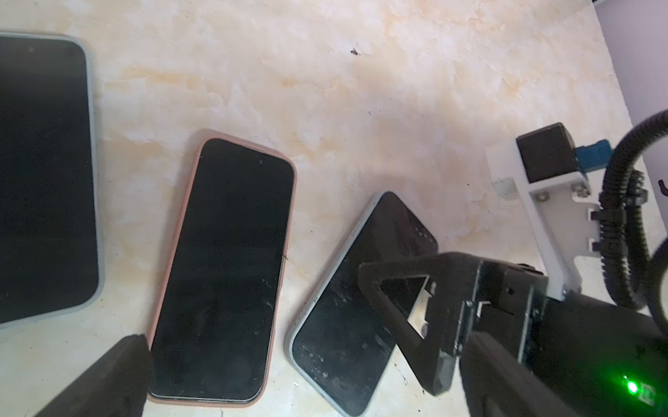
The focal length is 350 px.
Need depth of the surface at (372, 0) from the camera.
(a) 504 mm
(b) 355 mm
(b) 355 mm
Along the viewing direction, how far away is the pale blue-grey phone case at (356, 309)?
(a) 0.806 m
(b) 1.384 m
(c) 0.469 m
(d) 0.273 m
(d) 0.273 m
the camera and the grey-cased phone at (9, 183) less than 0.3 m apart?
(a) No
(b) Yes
(b) Yes
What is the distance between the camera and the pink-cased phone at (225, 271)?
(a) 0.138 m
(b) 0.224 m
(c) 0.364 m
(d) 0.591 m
(b) 0.224 m
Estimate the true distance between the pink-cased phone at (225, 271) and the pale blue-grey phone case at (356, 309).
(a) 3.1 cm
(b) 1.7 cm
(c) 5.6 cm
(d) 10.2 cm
(d) 10.2 cm
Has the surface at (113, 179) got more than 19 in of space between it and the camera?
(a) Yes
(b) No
(b) No
